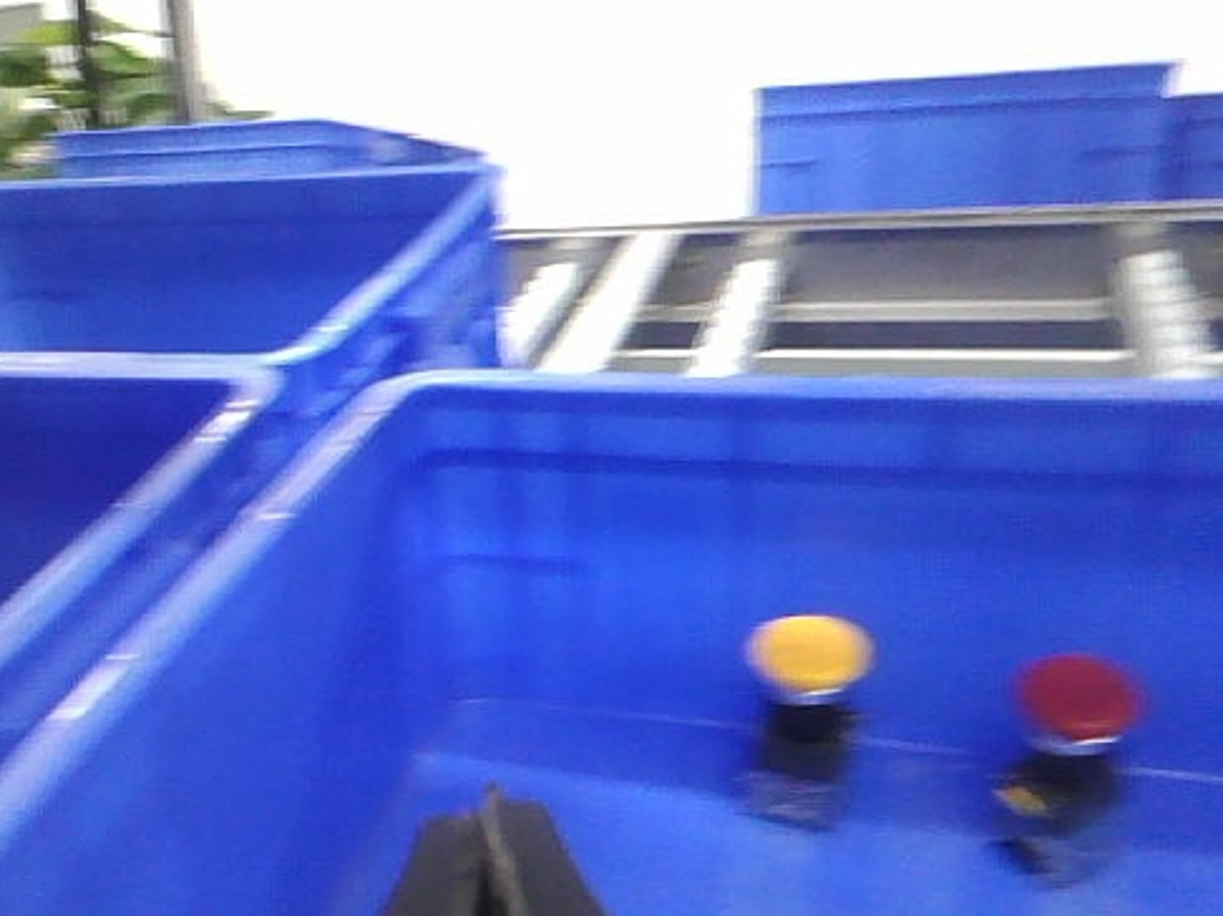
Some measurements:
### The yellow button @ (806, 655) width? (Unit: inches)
Approximately 1.6 in.

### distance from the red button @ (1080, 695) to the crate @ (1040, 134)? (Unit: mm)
I get 777 mm.

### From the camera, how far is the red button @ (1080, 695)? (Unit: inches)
The depth is 15.5 in.

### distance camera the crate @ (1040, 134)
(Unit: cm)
That's 100.9 cm.

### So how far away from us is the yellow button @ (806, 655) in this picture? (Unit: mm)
I'd say 424 mm.

